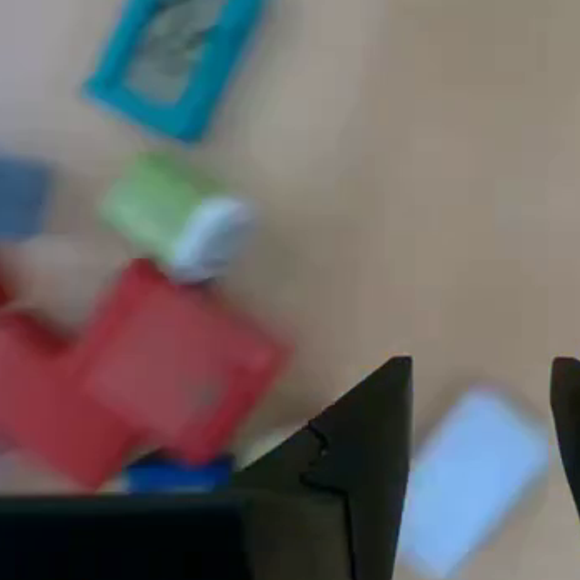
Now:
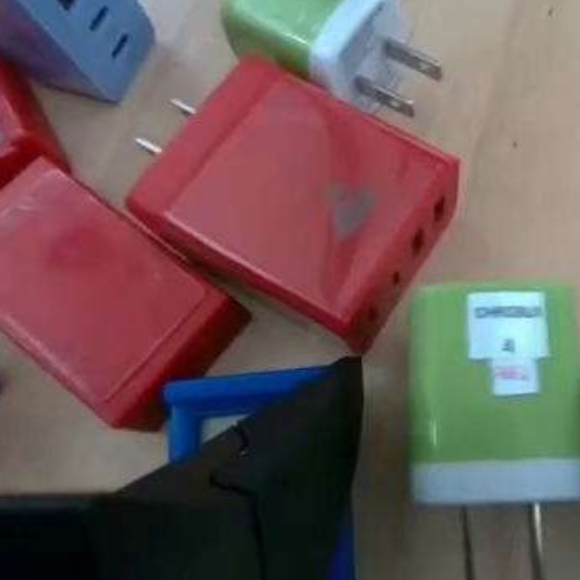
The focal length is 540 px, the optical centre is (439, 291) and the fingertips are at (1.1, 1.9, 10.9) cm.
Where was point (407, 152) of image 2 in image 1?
[246, 351]
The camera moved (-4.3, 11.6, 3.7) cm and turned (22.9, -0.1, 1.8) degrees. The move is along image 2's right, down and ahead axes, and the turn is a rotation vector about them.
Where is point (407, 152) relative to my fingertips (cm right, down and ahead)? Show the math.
In image 1: (246, 351)
Lens distortion: small
Corrected for the turn = (246, 351) rotated by (-22.9, 0.1, -1.8) degrees = (226, 601)
Disparity in y = 601 − 152 = 449 px
Pixels from centre = 601 − 291 = 310 px
Depth = (focal length × move down − pixels from centre × move ahead) / disparity = (540 × 11.6 − 310 × 3.7) / 449 = (6264 − 1147) / 449 = 5117 / 449 = 11.4 cm
Right of the camera = (x − centre x) × depth / focal length = (407 − 439) × 11.4 / 540 = -0.7 cm
Down from the camera = (y − centre y) × depth / focal length = (152 − 291) × 11.4 / 540 = -2.9 cm
From the fingertips = (right, down, depth) − fingertips = (-0.7, -2.9, 11.4) − (1.1, 1.9, 10.9) = (-1.8, -4.8, 0.5) cm
Would the fingertips close on that exact spot? no
